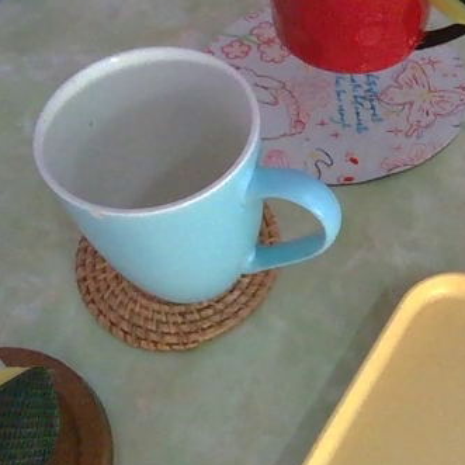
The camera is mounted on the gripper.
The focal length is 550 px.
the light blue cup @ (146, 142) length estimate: 4.5 inches
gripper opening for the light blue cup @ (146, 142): 3.1 inches
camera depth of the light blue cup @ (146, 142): 9.9 inches
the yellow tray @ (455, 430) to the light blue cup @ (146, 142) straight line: 7.5 inches
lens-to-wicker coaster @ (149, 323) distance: 10.6 inches
